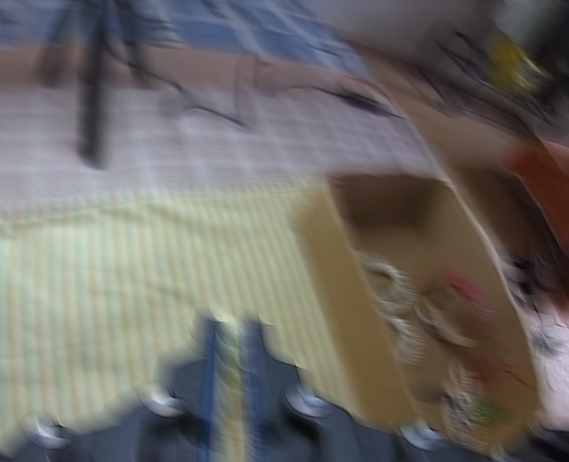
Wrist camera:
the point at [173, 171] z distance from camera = 31 centimetres.
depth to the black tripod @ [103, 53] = 25 centimetres.
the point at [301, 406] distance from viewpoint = 8 centimetres.
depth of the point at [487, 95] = 226 centimetres.
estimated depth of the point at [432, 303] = 33 centimetres.
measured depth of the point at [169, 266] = 25 centimetres.
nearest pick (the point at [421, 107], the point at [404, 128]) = The point at [404, 128].
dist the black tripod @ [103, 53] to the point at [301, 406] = 29 centimetres.
